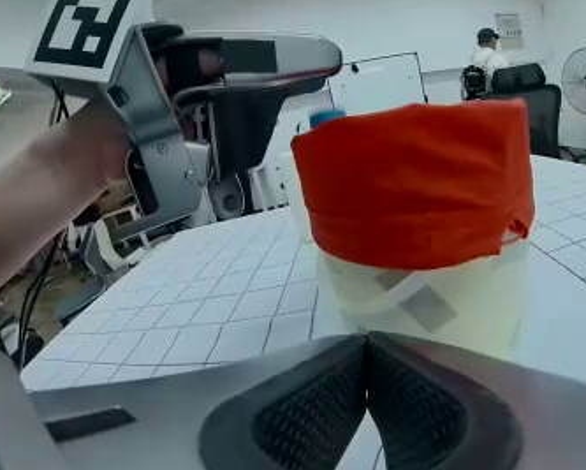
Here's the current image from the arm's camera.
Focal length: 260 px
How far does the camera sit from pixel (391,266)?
It's about 13.6 cm away.
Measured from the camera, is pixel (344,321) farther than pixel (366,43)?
no
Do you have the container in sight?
yes
